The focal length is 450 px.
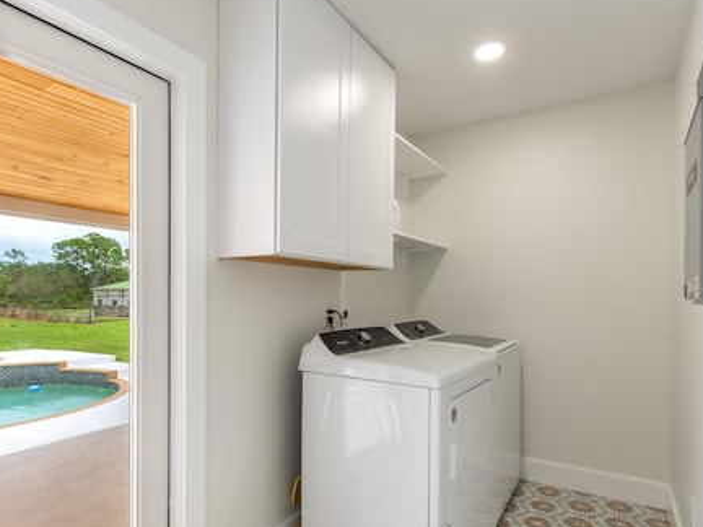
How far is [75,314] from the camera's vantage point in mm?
1420

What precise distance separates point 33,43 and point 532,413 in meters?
2.94

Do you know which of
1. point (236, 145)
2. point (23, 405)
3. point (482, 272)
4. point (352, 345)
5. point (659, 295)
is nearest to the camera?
point (23, 405)

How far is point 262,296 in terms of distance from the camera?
1.95 metres

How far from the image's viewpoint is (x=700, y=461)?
1.48 meters

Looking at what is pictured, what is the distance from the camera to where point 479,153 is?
3038 millimetres

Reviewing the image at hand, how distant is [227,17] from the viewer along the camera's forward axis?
1788 millimetres

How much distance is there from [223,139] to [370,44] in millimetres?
922

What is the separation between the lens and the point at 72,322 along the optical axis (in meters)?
1.41

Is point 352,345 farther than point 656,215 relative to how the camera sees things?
No

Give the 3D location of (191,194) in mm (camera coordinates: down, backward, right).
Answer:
(-242, -1650, -574)

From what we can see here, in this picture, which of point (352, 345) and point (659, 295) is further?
point (659, 295)

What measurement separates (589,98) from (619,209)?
68cm

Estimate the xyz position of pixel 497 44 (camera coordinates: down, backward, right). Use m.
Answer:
(-1.02, -2.17, 0.69)

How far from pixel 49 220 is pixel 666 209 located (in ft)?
9.32

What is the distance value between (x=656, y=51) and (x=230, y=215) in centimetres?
214

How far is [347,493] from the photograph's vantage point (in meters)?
1.77

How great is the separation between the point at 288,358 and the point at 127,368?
29.1 inches

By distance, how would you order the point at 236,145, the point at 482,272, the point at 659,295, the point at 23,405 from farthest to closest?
the point at 482,272, the point at 659,295, the point at 236,145, the point at 23,405

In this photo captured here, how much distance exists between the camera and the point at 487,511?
6.38 feet

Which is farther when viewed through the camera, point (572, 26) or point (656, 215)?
point (656, 215)

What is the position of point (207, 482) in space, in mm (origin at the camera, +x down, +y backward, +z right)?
(830, -1650, -543)

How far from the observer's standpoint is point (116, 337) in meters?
1.49
